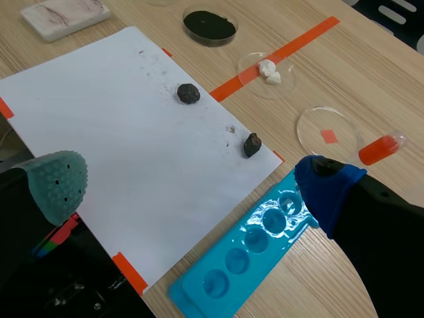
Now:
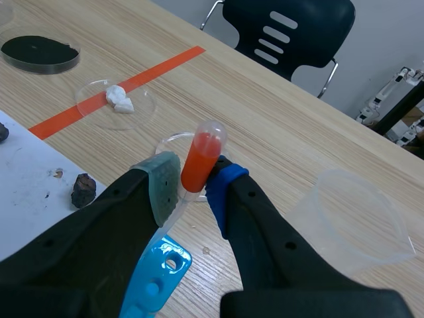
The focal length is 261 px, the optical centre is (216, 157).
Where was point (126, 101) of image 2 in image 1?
[276, 74]
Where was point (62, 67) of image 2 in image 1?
[224, 40]
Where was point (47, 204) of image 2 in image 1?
[228, 151]
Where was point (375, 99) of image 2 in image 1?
out of view
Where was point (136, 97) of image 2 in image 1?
[280, 70]
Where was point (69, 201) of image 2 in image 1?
[242, 151]
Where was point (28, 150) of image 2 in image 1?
[211, 110]
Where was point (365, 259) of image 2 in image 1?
out of view
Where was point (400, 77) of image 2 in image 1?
out of view
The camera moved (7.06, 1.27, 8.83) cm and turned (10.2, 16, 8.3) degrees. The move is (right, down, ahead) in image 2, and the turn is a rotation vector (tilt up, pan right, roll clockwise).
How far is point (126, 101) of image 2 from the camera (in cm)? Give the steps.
In image 1: (276, 74)
Lens distortion: small
Without the rotation = (276, 74) rotated by (-10.2, -16, -8.3) degrees = (193, 122)
Disparity in x = 193 - 126 = 67 px
Pixels from centre = 193 - 216 = -23 px
Depth = (focal length * move right - pixels from centre * move ahead) / disparity = (261 * 7.06 - (-23) * 8.83) / 67 = (1842.66 - (-203.09)) / 67 = 2045.75 / 67 = 30.5 cm
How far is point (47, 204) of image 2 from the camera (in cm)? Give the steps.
In image 1: (228, 151)
Lens distortion: small
Without the rotation = (228, 151) rotated by (-10.2, -16, -8.3) degrees = (156, 202)
Disparity in x = 156 - 47 = 109 px
Pixels from centre = 156 - 216 = -60 px
Depth = (focal length * move right - pixels from centre * move ahead) / disparity = (261 * 7.06 - (-60) * 8.83) / 109 = (1842.66 - (-529.8)) / 109 = 2372.46 / 109 = 21.8 cm
